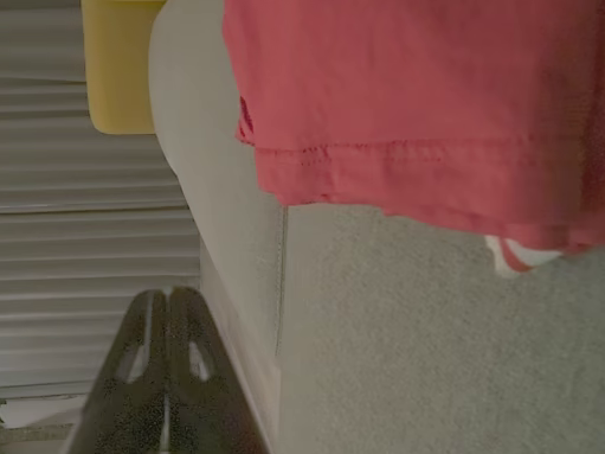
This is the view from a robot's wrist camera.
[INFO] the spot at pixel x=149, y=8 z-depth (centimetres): 259.6
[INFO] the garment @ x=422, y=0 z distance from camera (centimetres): 15.0
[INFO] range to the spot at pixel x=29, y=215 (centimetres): 358.9
